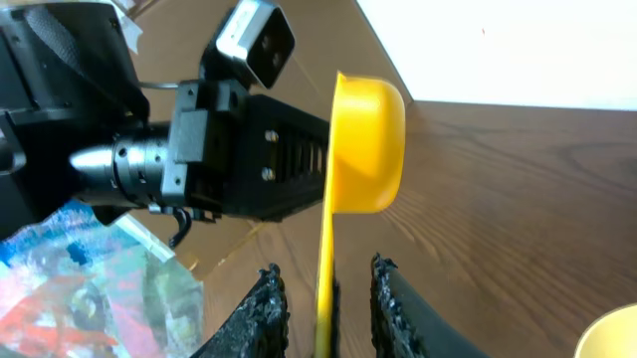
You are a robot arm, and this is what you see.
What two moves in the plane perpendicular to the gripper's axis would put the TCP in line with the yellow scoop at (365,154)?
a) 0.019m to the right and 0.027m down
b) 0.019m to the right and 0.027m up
b
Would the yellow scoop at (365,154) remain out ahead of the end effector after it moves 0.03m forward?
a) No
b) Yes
b
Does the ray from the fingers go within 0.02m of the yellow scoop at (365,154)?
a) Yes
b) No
b
